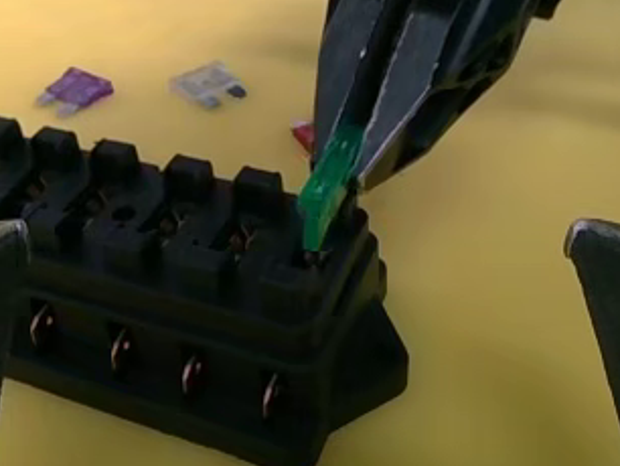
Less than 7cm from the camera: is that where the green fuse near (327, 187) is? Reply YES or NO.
NO.
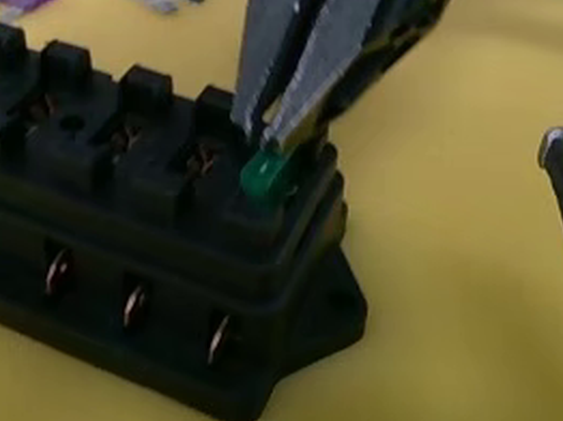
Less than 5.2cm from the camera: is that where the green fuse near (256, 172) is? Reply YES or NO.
NO.
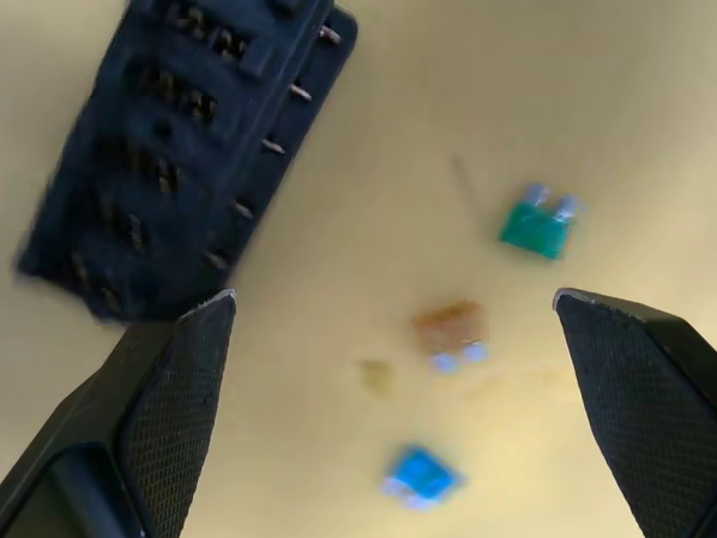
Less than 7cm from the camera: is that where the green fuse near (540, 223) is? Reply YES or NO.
NO.
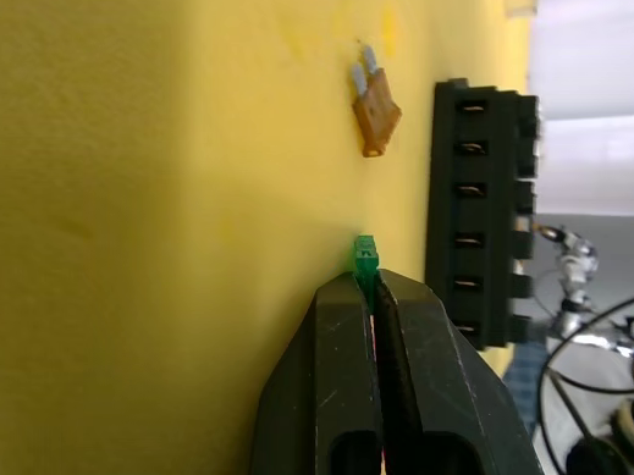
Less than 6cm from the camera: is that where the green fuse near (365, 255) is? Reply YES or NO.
NO.
